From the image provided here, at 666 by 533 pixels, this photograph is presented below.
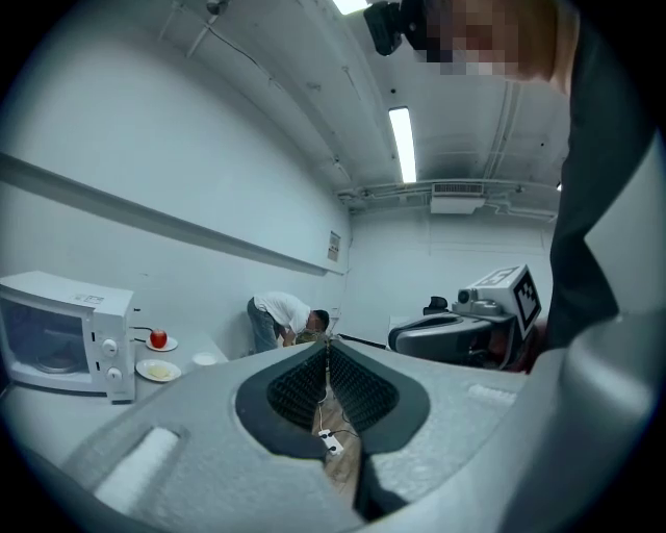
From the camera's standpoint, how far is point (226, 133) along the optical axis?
3.654 feet

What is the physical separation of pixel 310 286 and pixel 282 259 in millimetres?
817

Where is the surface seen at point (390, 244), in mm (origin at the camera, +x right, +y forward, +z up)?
(1332, 3290, 445)

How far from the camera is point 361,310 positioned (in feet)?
10.782

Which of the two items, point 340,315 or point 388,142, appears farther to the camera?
point 340,315

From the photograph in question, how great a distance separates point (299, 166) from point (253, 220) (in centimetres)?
117.5

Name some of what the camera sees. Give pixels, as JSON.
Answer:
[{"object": "microwave", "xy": [68, 334]}, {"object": "apple", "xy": [158, 338]}]

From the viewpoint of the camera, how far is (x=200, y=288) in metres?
1.225

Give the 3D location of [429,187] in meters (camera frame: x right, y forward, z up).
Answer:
(1.865, 2.492, 1.438)

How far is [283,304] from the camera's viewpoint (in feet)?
4.791

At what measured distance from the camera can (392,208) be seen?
3392 millimetres

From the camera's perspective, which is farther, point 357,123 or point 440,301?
point 440,301

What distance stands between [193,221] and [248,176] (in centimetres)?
74.8

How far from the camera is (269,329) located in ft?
4.401

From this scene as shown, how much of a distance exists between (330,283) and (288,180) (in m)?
2.067

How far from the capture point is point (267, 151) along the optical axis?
62.38 inches

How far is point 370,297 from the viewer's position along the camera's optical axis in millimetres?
3257

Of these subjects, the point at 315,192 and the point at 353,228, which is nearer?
the point at 315,192
